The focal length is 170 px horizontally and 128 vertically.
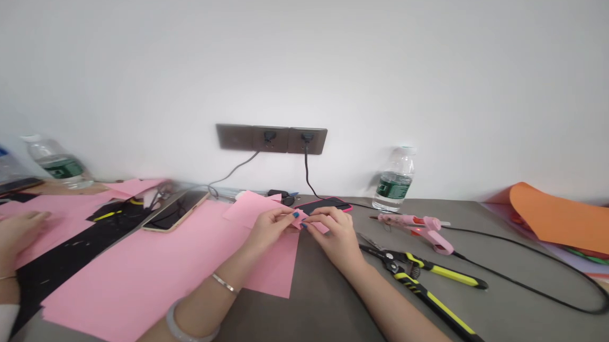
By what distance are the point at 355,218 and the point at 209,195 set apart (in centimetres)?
38.8

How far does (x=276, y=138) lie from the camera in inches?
14.94

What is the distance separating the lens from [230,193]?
0.462 metres

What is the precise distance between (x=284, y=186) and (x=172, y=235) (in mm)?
310

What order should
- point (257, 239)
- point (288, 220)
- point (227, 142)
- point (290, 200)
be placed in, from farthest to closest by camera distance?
point (290, 200), point (227, 142), point (288, 220), point (257, 239)

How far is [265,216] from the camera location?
31.5 cm

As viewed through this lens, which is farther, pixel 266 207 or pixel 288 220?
pixel 266 207

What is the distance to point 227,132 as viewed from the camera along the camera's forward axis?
1.174 feet

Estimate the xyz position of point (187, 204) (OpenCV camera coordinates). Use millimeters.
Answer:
(-371, 141, 476)

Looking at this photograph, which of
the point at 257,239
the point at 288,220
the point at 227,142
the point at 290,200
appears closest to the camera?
the point at 257,239

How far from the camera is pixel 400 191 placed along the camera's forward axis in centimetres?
43.4

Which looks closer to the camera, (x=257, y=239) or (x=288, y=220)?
(x=257, y=239)

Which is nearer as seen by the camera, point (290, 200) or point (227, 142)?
point (227, 142)

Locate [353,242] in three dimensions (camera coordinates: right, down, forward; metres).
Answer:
(0.077, 0.157, 0.294)

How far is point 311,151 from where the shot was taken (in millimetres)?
403

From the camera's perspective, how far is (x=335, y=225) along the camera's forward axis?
29.4cm

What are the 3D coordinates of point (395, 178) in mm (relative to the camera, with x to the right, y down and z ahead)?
(211, 24, 431)

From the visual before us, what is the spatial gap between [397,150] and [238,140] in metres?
0.375

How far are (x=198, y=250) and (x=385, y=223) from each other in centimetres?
39.2

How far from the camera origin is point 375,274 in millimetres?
279

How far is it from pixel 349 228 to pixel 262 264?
16.6cm

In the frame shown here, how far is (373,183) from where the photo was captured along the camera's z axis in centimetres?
50.3

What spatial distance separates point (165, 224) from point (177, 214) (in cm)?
8.5
